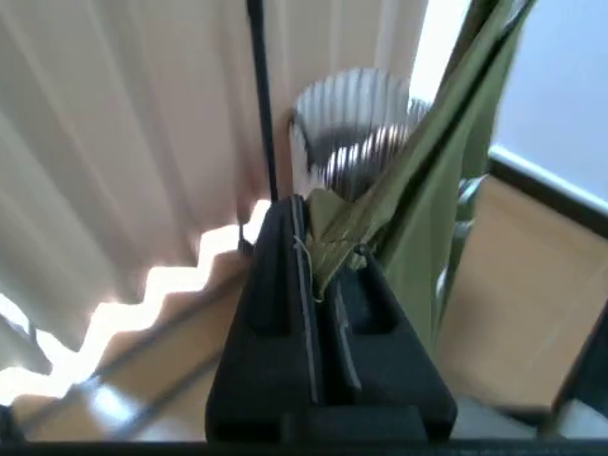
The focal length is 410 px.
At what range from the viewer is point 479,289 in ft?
4.052

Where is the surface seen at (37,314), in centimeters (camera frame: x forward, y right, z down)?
(88.3, -59.5, 19.4)

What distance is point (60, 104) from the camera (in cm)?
69.6

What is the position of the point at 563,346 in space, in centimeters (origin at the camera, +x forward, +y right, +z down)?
(113.5, 67.3, 31.0)

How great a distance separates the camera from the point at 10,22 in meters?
0.579

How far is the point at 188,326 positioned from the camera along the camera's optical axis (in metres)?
1.095

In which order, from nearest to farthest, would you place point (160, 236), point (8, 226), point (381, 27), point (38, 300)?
1. point (8, 226)
2. point (38, 300)
3. point (160, 236)
4. point (381, 27)

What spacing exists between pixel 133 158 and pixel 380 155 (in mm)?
673

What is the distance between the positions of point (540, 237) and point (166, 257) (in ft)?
3.759

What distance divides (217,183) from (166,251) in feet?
0.745

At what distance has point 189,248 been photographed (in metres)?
1.121

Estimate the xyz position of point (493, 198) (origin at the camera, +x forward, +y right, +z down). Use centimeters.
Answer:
(145.5, 63.5, -10.2)

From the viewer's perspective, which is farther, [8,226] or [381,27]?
[381,27]

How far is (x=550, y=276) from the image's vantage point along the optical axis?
1.274 m

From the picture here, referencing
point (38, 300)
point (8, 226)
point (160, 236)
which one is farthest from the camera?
point (160, 236)

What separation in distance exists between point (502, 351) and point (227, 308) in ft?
2.403

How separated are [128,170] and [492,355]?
100.0cm

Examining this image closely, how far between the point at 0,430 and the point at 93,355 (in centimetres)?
24.5

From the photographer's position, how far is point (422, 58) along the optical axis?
1.474m

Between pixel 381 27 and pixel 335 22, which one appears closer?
pixel 335 22

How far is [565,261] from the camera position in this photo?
131.2 centimetres

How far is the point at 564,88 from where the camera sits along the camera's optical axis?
124.7 cm

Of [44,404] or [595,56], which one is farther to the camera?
[595,56]
